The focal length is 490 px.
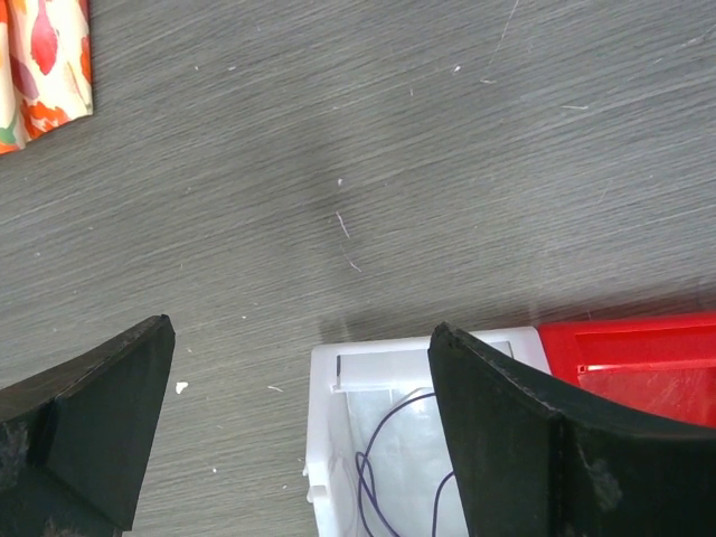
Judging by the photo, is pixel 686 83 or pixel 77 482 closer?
pixel 77 482

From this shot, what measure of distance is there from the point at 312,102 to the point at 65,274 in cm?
19.8

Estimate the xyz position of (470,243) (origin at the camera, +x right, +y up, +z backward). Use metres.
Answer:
(0.063, 0.014, -0.285)

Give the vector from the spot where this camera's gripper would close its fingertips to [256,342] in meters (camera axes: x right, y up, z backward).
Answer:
(-0.047, -0.028, -0.156)

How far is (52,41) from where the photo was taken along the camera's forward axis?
259 millimetres

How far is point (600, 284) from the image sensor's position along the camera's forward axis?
28.5cm

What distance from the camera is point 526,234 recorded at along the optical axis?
0.282 metres

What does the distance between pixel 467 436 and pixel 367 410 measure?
19.1 centimetres

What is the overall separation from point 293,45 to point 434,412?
23.1 cm

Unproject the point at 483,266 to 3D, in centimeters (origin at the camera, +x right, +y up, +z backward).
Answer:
(7.1, 0.1, -28.7)

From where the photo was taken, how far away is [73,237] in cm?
29.9

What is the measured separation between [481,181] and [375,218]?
62mm

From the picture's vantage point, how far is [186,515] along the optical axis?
329mm

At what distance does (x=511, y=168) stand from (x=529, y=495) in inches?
8.59

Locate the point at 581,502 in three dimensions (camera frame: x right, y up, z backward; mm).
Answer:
(32, -34, -72)

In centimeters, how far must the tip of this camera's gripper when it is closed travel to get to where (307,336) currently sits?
15.5

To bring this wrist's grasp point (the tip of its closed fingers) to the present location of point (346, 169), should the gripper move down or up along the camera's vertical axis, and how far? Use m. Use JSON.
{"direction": "up", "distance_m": 0.077}

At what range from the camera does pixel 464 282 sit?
289 millimetres

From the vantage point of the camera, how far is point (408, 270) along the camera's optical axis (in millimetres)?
290

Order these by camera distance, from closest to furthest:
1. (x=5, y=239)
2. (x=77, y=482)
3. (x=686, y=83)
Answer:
(x=77, y=482) < (x=686, y=83) < (x=5, y=239)

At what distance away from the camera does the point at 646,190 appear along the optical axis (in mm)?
275

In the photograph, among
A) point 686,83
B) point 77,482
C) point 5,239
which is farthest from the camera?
point 5,239

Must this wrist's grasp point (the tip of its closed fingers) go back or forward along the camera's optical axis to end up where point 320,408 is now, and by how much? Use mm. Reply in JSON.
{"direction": "forward", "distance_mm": 99}

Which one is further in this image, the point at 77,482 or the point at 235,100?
the point at 235,100

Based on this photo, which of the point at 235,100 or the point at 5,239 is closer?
the point at 235,100

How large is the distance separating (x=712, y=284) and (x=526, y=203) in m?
0.108

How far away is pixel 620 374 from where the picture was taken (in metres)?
0.288
